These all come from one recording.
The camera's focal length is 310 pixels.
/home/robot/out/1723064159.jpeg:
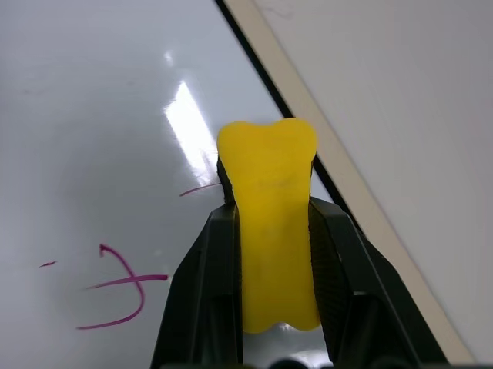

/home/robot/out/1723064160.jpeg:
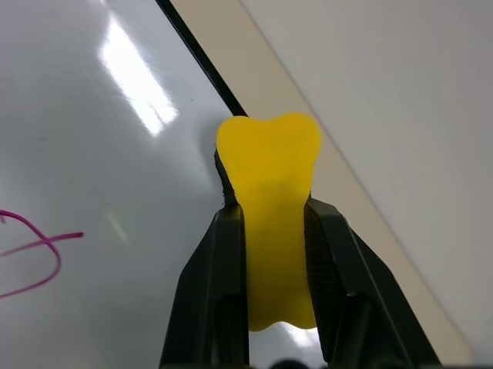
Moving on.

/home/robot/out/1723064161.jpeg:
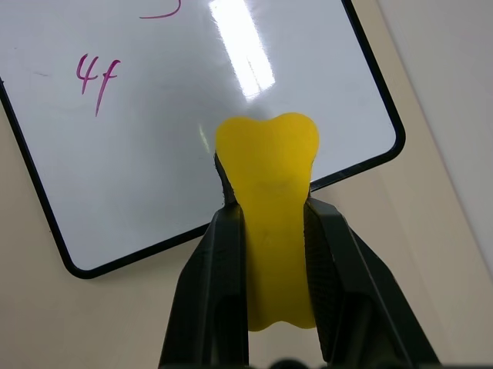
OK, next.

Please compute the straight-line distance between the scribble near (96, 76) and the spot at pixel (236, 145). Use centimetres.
~12 centimetres
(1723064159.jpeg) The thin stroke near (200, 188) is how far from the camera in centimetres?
~12 centimetres
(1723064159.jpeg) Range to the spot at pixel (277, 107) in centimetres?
~12 centimetres
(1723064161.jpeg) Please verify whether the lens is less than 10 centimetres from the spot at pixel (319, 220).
Yes
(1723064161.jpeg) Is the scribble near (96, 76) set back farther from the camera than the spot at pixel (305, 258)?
Yes
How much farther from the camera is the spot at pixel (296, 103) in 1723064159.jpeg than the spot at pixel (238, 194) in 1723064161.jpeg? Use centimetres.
4 centimetres
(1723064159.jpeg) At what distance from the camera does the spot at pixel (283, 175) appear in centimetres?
~9 centimetres
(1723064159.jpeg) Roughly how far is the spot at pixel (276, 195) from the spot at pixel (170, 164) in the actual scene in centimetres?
~5 centimetres
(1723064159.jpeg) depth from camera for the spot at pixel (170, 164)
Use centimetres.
~12 centimetres
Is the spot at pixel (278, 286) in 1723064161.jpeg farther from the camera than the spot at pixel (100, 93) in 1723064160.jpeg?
No
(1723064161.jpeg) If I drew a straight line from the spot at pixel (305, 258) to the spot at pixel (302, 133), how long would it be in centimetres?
~4 centimetres
